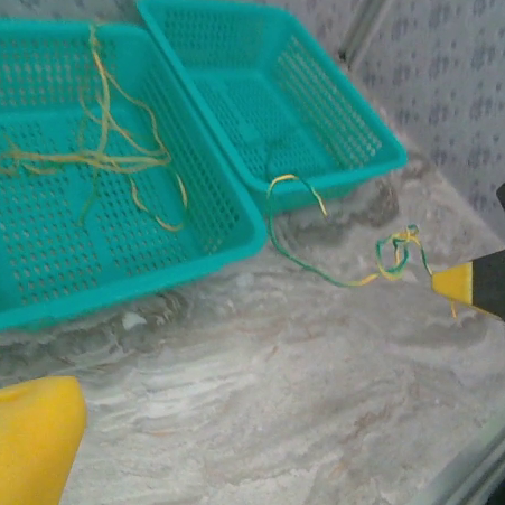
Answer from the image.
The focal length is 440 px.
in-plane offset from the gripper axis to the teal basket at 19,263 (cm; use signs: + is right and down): -27.6, 13.6
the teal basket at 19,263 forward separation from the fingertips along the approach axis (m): 0.303
